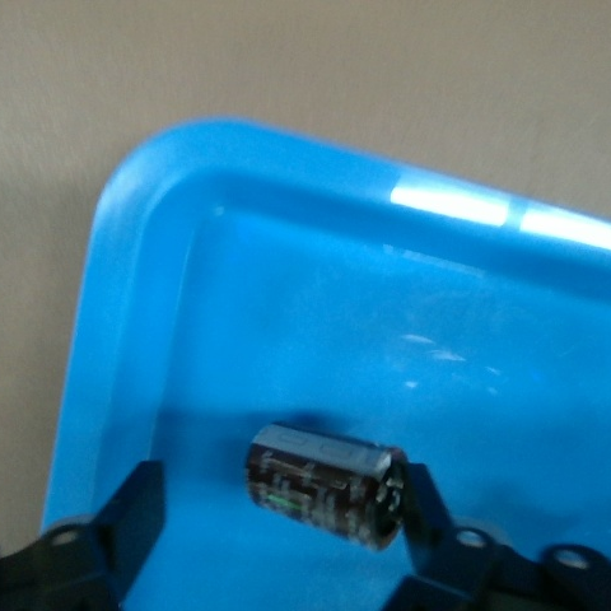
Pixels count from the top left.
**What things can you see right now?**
A blue tray, a dark cylindrical capacitor, black gripper fingers and a greyish-brown surface.

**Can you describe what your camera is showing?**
A dark cylindrical capacitor with a grey stripe lies in a blue tray on a plain greyish-brown surface, with black gripper fingers at the bottom of the view.

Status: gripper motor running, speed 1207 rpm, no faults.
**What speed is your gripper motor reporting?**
1207 rpm

